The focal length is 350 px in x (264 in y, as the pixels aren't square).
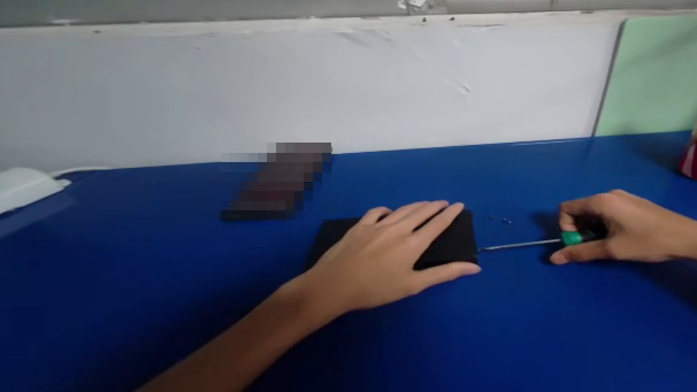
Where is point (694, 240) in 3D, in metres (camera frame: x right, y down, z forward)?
(0.247, 0.052, 0.215)

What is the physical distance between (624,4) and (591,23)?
11.3cm

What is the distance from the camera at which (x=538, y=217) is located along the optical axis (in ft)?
1.184

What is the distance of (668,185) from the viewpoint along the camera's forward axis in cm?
38.7

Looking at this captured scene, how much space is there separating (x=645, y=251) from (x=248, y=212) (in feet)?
1.377

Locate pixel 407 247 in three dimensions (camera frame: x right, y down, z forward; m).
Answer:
(0.052, 0.058, 0.328)

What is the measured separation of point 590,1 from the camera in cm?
35.0

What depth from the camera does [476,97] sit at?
1.419 feet

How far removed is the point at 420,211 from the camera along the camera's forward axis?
1.215ft

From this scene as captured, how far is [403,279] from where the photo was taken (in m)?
0.322

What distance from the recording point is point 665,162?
1.278 feet

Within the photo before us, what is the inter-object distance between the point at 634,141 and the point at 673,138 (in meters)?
0.070

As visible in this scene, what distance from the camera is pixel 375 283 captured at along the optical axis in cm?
31.9

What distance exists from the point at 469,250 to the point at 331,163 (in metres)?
0.291

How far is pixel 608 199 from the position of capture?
26.3 centimetres

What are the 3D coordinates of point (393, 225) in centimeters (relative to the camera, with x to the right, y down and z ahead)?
(4.1, 3.6, 34.6)
